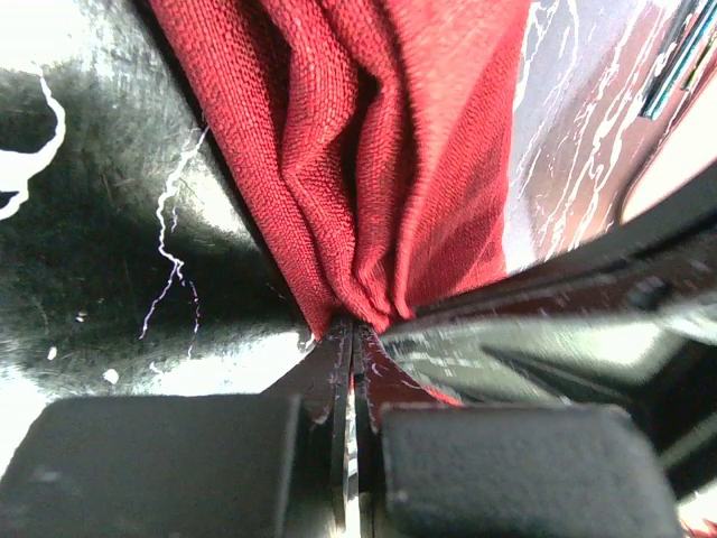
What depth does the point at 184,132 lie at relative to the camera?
0.09m

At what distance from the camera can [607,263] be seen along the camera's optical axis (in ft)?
0.35

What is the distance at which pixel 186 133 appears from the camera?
8.7cm

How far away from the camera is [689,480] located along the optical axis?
9.9 centimetres

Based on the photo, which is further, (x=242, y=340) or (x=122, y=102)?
(x=242, y=340)

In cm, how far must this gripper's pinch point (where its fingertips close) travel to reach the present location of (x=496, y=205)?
8.0

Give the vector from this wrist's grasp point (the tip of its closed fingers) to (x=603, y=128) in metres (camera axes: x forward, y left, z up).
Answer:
(0.103, -0.144, 0.104)

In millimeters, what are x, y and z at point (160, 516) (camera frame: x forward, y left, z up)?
(29, 13, -16)

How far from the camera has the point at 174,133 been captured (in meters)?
0.09

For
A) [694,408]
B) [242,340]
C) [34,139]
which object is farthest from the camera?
[242,340]

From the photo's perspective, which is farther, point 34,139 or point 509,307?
point 509,307

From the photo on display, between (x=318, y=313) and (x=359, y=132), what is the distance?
0.06 metres

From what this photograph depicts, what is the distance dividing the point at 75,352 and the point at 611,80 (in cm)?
26.4

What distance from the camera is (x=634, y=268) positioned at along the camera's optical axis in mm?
101

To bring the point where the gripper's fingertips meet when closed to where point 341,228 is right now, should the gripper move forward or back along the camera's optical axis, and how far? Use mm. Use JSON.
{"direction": "back", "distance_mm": 30}

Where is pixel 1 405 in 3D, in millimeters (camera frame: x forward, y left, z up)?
(86, 71, -26)

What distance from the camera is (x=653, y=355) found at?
10.3 centimetres

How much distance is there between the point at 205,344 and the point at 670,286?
0.362 feet

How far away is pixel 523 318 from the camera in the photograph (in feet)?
0.36

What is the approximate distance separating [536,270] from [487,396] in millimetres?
41

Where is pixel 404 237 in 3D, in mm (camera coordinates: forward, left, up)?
(133, -14, 11)

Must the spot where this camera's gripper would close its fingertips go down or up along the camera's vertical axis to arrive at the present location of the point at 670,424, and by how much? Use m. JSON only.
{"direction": "down", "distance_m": 0.017}

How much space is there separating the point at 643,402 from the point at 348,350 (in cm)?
7.9

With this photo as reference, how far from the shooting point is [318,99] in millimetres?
93

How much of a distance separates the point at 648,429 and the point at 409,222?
0.273ft

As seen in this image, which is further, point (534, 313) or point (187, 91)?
point (534, 313)

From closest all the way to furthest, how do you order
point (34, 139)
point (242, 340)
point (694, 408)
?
1. point (34, 139)
2. point (694, 408)
3. point (242, 340)
